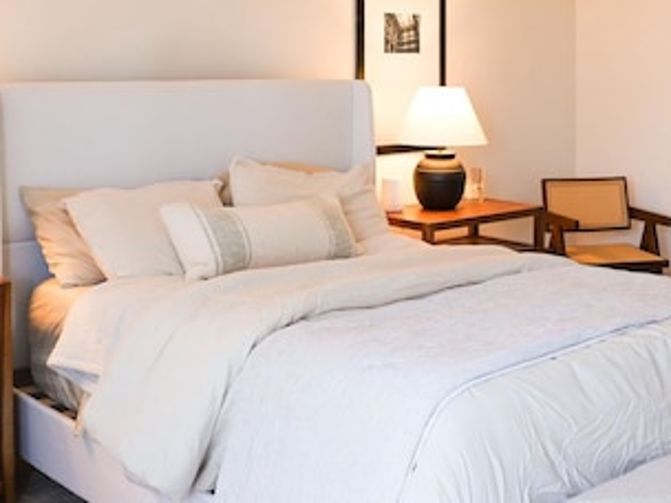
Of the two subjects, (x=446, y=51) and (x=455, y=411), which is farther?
(x=446, y=51)

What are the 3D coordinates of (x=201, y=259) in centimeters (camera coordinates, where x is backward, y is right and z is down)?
(-349, -41, 2)

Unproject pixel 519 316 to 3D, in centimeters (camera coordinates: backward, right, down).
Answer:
(-286, 48, 17)

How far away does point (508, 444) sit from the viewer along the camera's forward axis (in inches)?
89.7

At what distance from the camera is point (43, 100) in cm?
379

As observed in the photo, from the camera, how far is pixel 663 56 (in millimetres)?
5679

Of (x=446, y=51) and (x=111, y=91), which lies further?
(x=446, y=51)

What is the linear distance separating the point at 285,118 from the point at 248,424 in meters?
2.09

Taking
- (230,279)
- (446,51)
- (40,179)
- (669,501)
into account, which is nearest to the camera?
(669,501)

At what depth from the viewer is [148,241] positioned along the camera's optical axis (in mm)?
3605

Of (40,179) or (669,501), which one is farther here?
(40,179)

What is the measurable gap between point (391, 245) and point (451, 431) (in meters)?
1.87

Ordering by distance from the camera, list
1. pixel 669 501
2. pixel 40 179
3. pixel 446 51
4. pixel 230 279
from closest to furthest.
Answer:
pixel 669 501
pixel 230 279
pixel 40 179
pixel 446 51

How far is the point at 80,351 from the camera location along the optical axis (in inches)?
129

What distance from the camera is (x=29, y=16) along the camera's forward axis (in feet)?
12.9

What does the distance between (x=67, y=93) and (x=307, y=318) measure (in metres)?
1.49

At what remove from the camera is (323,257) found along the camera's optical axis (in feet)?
12.2

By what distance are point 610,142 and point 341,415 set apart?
3989 mm

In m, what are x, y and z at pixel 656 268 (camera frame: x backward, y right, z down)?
(-5.21, 1.55, 0.08)

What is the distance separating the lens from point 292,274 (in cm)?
335

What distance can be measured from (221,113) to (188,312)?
147 cm

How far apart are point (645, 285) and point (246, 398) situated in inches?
52.1

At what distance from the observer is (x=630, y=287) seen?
323cm
